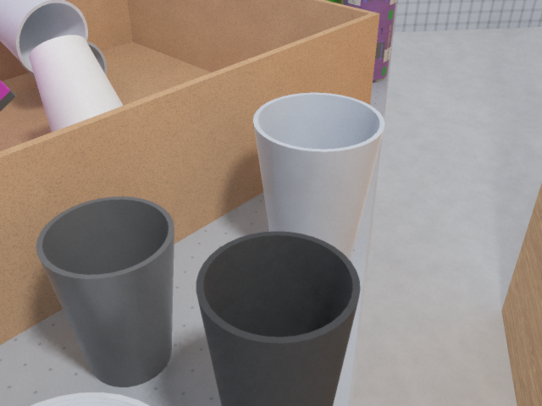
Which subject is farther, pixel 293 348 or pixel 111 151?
pixel 111 151

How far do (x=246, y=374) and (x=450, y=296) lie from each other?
133.1 centimetres

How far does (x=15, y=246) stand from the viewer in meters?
0.338

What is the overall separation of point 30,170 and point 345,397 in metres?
0.219

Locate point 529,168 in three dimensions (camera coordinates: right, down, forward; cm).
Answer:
(88.4, -11.7, 197.6)

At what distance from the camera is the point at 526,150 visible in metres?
2.077

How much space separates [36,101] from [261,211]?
12.89 inches

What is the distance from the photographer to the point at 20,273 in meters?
0.348

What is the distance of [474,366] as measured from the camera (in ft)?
4.196

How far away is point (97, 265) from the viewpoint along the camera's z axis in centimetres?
34.0

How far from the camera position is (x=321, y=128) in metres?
0.414

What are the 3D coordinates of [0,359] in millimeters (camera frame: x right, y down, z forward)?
(-163, 95, 348)

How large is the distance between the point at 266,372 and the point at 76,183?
7.55 inches

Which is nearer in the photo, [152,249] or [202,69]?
[152,249]

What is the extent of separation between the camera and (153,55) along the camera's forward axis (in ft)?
2.509

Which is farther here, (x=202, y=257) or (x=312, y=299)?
(x=202, y=257)

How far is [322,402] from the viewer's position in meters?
0.246
